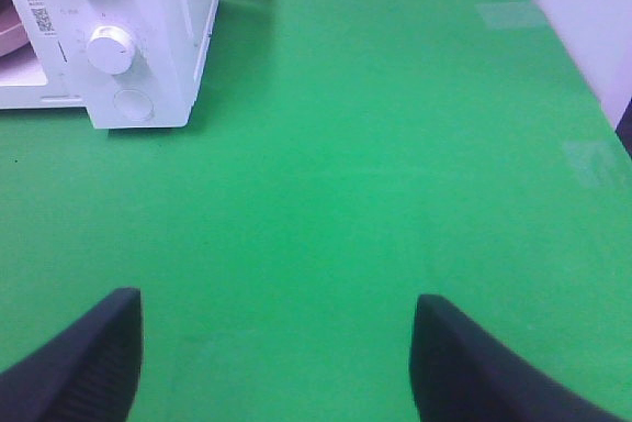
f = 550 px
What's the distance from the claw tips to the round flush button at pixel <135, 107>? In meters, please. Round it.
0.42 metres
